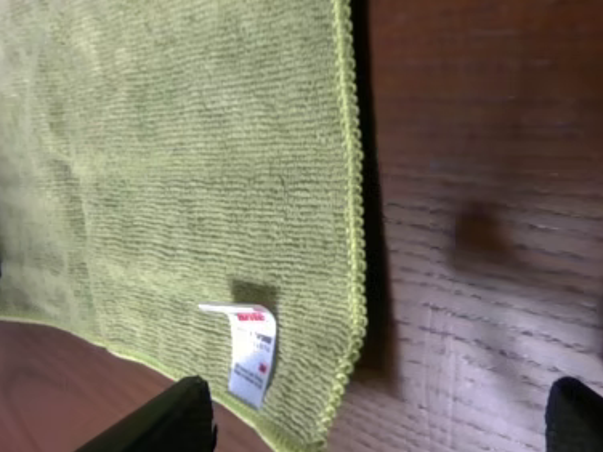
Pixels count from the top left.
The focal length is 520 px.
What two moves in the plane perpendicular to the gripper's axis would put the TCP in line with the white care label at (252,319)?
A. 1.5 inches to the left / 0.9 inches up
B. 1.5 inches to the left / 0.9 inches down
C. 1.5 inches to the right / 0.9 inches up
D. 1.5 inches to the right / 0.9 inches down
B
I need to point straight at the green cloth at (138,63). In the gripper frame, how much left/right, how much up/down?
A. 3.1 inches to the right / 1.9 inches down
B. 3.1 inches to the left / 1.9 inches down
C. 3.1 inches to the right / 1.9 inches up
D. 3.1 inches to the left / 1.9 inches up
D
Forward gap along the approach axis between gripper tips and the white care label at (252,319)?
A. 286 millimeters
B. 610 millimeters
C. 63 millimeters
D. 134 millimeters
C
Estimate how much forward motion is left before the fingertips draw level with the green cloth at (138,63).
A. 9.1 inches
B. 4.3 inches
B
